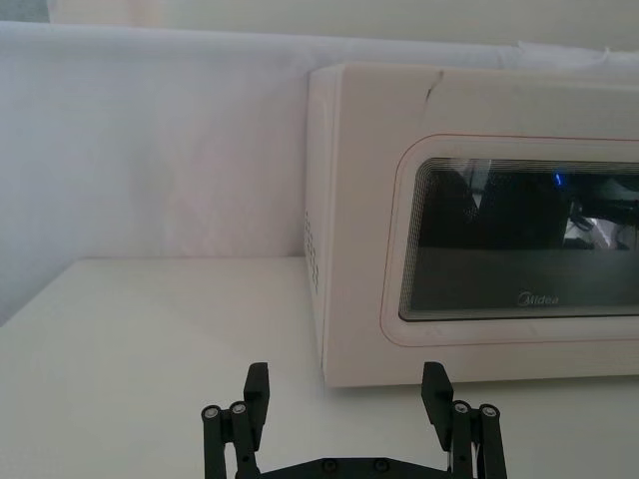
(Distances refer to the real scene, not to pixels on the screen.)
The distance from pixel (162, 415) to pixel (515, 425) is 28.5 centimeters.
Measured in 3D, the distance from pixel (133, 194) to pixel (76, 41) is 18.8 centimeters.
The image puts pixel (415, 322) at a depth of 30.2 centimeters.
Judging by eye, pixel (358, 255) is 27.2 centimeters from the camera.
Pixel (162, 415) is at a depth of 31.5 centimeters.
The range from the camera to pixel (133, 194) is 52.8 centimeters.
